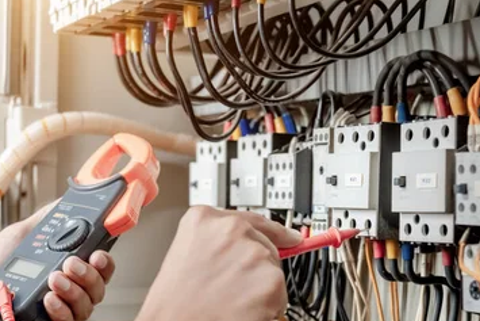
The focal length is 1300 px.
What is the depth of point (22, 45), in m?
1.603
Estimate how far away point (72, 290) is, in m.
1.096
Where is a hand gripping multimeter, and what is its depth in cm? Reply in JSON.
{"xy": [80, 226], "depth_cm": 111.6}
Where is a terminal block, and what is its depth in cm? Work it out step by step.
Pixel: (426, 180)
Opposite edges: (421, 241), (430, 119)
Size in pixels = √((430 - 421)² + (241 - 119)²) = 122 px
Actual size ≈ 10.7 cm
Depth = focal length · actual size / size in pixels = 1300 · 10.7 / 122 = 114.0 cm
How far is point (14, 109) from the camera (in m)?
1.589
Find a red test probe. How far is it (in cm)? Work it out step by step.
Pixel: (319, 241)
Opposite edges: (279, 255), (358, 229)
Size in pixels = √((358 - 279)² + (255 - 229)²) = 83 px
Actual size ≈ 6.8 cm
Depth = focal length · actual size / size in pixels = 1300 · 6.8 / 83 = 106.5 cm
